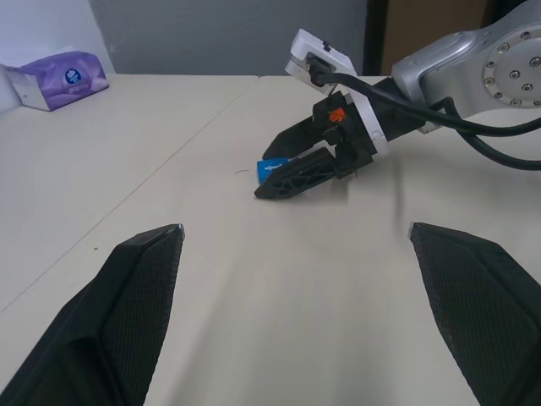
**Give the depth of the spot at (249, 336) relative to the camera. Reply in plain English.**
The spot at (249, 336) sits about 203 mm away.

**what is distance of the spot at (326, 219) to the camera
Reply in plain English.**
Roughly 276 mm.

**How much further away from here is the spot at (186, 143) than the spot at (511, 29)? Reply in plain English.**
222 mm more distance.

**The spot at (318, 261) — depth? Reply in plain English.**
That's 244 mm.

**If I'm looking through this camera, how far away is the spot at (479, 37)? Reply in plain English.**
225 mm from the camera.

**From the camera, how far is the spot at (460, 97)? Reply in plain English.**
Close to 237 mm.

